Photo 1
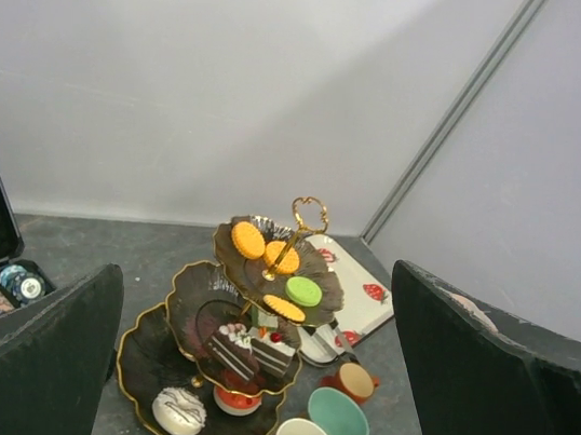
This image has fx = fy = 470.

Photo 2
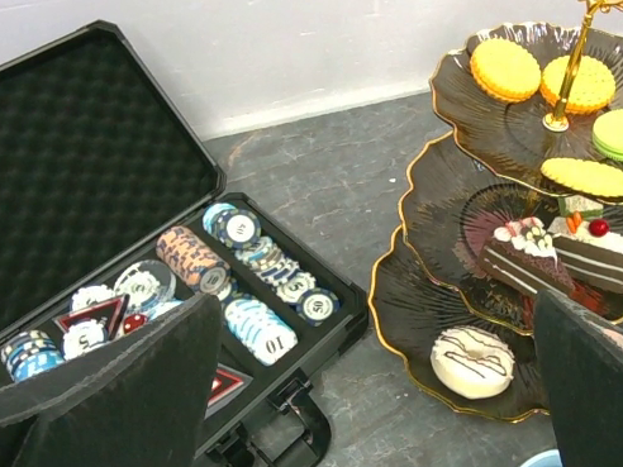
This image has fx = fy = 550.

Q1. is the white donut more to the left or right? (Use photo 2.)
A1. Right.

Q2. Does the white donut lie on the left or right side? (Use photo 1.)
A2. Left.

